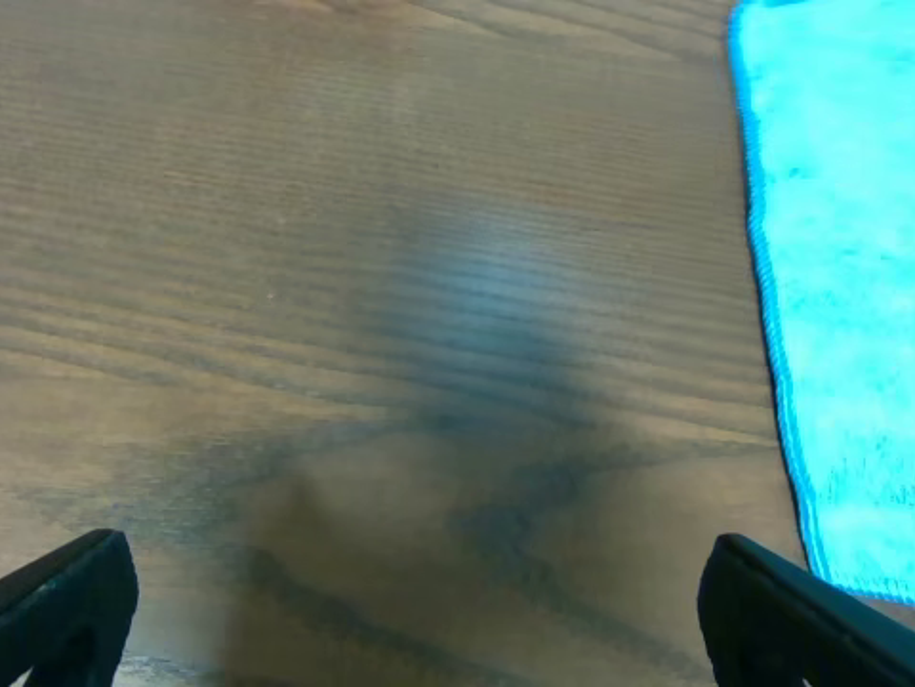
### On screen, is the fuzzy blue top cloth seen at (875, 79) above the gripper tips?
yes

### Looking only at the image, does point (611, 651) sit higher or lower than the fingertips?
lower

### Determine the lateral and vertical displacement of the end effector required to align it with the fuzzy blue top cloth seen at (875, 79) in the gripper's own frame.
right 0.219 meters, up 0.058 meters

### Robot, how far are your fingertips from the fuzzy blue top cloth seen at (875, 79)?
0.334 meters

